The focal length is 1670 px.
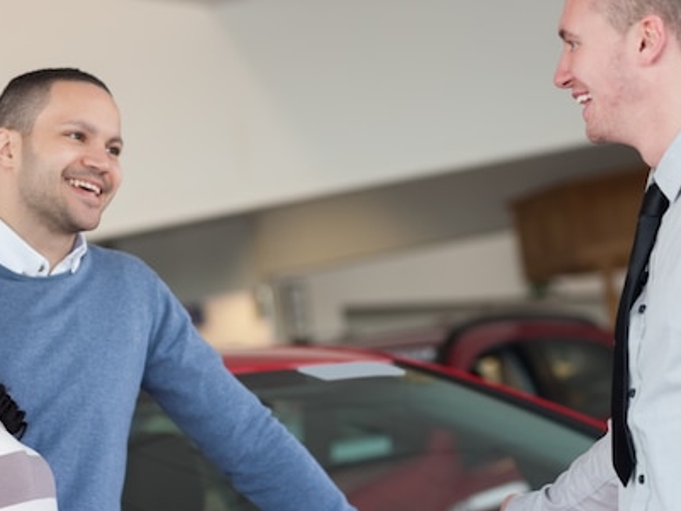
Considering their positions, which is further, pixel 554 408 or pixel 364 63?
pixel 364 63

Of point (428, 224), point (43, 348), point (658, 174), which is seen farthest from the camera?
point (428, 224)

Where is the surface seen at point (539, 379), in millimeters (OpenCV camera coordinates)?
(821, 512, 6916)

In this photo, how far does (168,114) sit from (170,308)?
19.6ft

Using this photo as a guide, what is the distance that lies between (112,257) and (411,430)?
1.08 metres

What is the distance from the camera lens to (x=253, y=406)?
2997 mm

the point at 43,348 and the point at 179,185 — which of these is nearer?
the point at 43,348

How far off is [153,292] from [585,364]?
4.58m

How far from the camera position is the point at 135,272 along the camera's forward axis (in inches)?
110

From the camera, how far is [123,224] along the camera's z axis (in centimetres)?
904

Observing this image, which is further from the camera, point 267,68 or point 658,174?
point 267,68

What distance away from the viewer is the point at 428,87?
25.9 feet

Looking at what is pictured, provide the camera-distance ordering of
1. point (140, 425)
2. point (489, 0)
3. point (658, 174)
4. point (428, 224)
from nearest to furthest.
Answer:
point (658, 174) < point (140, 425) < point (489, 0) < point (428, 224)

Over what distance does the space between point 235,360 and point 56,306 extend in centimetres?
79

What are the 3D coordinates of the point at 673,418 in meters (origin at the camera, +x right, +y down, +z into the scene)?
(0.38, 0.19, 1.93)

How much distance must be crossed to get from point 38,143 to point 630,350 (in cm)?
114

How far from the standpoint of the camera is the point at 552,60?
7.47 m

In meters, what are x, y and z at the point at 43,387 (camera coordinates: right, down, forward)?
(-0.46, 0.21, 2.60)

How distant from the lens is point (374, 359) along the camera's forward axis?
11.8 feet

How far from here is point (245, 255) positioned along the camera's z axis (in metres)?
13.9

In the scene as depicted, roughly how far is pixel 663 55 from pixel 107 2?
23.2 ft

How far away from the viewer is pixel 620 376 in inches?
80.7

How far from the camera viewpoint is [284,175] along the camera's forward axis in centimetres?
849
